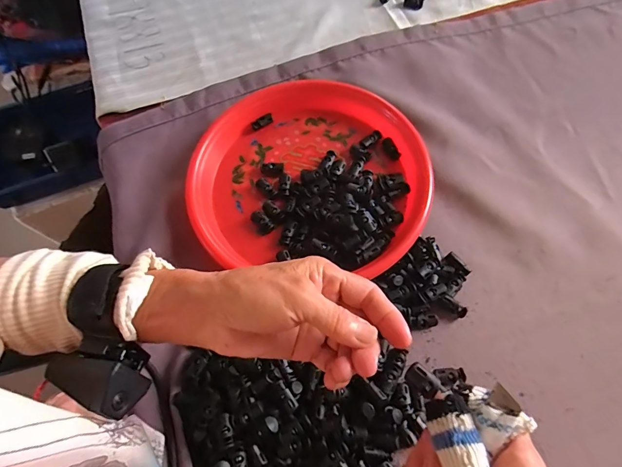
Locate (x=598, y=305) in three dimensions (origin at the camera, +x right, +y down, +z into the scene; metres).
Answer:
(0.276, 0.069, 0.354)

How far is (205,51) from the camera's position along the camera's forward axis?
1.696ft

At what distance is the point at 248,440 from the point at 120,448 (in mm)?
100

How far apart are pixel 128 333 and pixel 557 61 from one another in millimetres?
579

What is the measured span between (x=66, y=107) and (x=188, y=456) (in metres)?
0.819

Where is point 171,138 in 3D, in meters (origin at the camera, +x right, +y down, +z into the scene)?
(-0.172, -0.117, 0.454)

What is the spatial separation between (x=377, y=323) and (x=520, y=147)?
31.8 cm

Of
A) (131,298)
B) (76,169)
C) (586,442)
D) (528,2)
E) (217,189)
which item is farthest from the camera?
(76,169)

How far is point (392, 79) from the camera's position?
47.3 centimetres

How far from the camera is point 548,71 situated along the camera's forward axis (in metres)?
0.473

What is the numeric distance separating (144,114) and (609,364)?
1.862 feet

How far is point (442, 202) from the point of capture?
40.5 centimetres

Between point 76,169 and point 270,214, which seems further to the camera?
point 76,169

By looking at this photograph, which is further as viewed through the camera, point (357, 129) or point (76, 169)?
point (76, 169)

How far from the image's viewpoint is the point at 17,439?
0.610ft

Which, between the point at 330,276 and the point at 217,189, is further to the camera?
the point at 217,189

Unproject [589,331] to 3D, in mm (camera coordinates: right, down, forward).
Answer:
(260, 92, 345)

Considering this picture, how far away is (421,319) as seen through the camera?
35.0cm

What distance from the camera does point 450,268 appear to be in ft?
1.207

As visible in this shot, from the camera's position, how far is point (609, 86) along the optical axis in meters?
0.455

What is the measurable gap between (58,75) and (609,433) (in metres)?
1.139

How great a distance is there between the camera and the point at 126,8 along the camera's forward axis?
22.26 inches

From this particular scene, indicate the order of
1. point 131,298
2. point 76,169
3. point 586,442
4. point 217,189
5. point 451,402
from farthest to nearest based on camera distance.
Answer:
1. point 76,169
2. point 217,189
3. point 586,442
4. point 131,298
5. point 451,402
